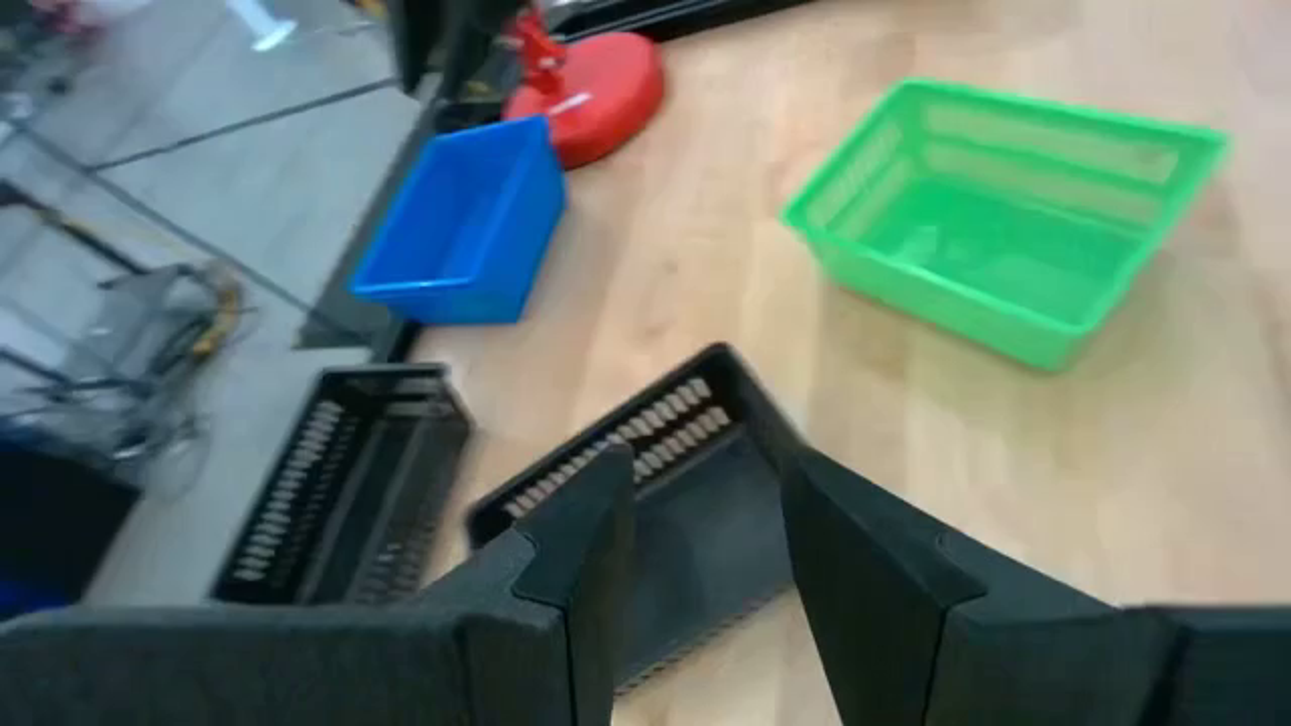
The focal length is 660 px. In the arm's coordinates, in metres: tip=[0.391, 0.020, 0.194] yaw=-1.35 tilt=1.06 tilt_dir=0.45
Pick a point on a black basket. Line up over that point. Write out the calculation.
Black basket: at (337, 531)
Spot straight below the gripper: (866, 707)
Error right in the picture ≈ -0.305 m
Error up in the picture ≈ 0.121 m
Picture right, in the arm's axes = (cos(yaw), sin(yaw)) = (cos(-1.35), sin(-1.35)) = (0.219, -0.976)
Picture up, in the arm's axes = (-sin(yaw), cos(yaw)) = (0.976, 0.219)
Move = error right × picture right + error up × picture up = -0.305 × (0.219, -0.976) + 0.121 × (0.976, 0.219) = (0.051, 0.324) m
Goal = tip + move = (0.391, 0.020) + (0.051, 0.324) = (0.442, 0.344) m
Distance to move = √(0.051² + 0.324²) = 0.328 m
Lined up already (within 0.02 m)? 0.328 ≥ 0.02, so no
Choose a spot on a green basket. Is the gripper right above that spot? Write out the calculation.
Green basket: at (989, 210)
Spot straight below the gripper: (866, 707)
Error right in the picture ≈ 0.112 m
Error up in the picture ≈ 0.232 m
Picture right, in the arm's axes = (cos(yaw), sin(yaw)) = (cos(-1.35), sin(-1.35)) = (0.219, -0.976)
Picture up, in the arm's axes = (-sin(yaw), cos(yaw)) = (0.976, 0.219)
Move = error right × picture right + error up × picture up = 0.112 × (0.219, -0.976) + 0.232 × (0.976, 0.219) = (0.251, -0.059) m
Goal = tip + move = (0.391, 0.020) + (0.251, -0.059) = (0.642, -0.039) m
Distance to move = √(0.251² + (-0.059)²) = 0.258 m
Lined up (within 0.02 m)? 0.258 ≥ 0.02, so no
